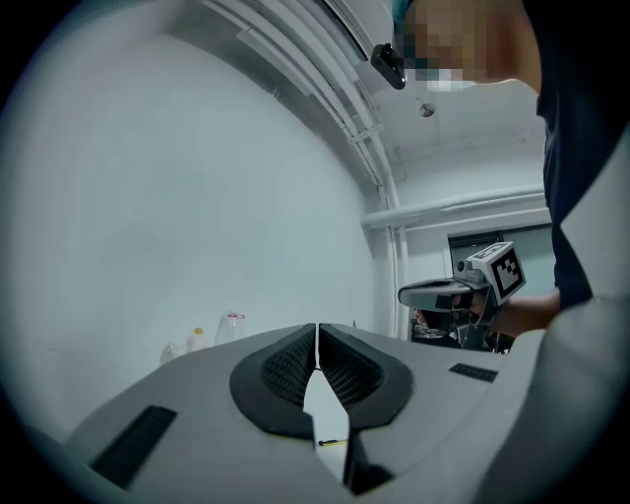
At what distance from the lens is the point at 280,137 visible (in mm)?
948

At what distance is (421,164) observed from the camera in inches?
77.78

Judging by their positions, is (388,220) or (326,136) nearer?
(326,136)

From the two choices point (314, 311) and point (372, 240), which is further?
point (372, 240)

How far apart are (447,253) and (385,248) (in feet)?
3.145

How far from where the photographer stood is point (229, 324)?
51.8 cm

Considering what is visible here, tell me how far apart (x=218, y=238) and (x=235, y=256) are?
113 millimetres

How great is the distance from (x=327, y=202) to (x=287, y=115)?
0.897 metres

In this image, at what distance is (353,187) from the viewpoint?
6.837ft

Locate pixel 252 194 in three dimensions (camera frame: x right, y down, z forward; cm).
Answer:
(-34.6, -30.5, 73.9)

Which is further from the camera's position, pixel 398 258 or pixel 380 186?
pixel 380 186

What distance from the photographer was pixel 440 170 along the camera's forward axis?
1795 mm

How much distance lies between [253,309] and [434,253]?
2.382 meters

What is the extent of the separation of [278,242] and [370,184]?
2.371 meters

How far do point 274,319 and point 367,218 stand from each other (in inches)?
71.80

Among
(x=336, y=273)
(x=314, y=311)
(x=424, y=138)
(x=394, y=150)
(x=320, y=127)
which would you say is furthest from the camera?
(x=394, y=150)

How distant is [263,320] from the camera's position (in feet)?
2.293

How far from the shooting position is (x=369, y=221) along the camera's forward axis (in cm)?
204.0

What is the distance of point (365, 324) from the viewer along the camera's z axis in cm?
181.0

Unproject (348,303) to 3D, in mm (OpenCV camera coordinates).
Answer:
(338, 551, 1470)

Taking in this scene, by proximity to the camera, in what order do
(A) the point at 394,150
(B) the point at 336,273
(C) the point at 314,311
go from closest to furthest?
(C) the point at 314,311 < (B) the point at 336,273 < (A) the point at 394,150

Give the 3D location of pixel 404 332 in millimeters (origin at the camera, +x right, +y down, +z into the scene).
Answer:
(1218, 1136, 1736)

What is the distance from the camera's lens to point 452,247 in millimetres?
1926
